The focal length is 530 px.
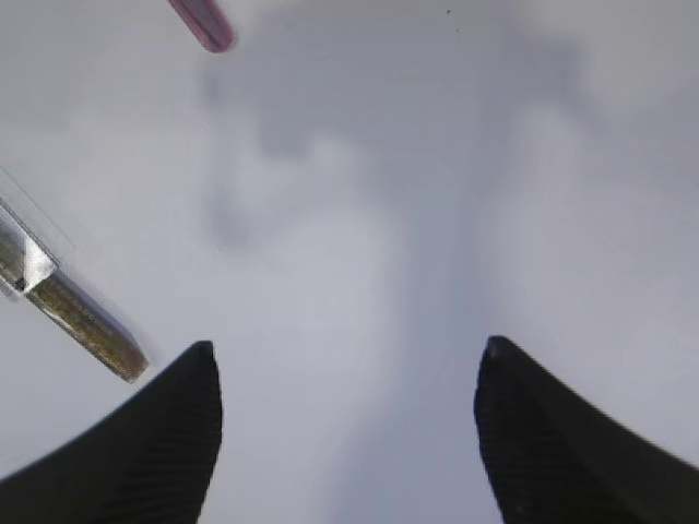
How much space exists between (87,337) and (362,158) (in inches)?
6.07

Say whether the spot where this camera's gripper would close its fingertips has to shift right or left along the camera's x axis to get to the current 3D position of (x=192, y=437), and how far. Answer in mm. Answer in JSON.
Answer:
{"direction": "left", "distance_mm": 28}

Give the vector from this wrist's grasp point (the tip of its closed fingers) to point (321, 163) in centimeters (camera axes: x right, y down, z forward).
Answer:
(-1.3, -6.2, 12.8)

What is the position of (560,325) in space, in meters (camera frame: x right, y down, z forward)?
(0.103, 0.041, 0.265)

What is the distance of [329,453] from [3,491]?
229mm

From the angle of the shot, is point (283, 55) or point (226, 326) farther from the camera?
point (226, 326)

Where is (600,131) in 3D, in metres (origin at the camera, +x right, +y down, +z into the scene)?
(0.113, -0.050, 0.245)

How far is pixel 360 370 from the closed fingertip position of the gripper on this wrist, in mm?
155

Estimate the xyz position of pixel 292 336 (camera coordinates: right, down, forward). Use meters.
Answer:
(-0.030, 0.047, 0.267)

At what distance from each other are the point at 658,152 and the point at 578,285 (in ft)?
0.23

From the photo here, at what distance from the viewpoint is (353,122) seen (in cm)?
24.5

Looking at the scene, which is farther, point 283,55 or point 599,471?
point 283,55

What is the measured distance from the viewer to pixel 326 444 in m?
0.28

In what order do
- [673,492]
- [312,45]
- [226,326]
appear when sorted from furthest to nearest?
[226,326] > [312,45] > [673,492]

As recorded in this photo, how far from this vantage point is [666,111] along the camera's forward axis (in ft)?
0.80

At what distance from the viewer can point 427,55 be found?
23.9 centimetres

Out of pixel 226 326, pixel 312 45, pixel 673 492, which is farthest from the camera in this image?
pixel 226 326

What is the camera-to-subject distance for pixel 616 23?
23.6 cm

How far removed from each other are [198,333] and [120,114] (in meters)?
0.11

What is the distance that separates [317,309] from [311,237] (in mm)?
36

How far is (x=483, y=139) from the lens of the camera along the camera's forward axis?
9.69 inches

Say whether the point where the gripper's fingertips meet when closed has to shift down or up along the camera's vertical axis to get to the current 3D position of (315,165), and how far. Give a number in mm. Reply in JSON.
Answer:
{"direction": "up", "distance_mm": 61}

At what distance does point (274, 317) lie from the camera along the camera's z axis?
0.26 m

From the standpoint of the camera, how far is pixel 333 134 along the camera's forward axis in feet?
0.81

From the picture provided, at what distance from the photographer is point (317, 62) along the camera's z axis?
23.9cm
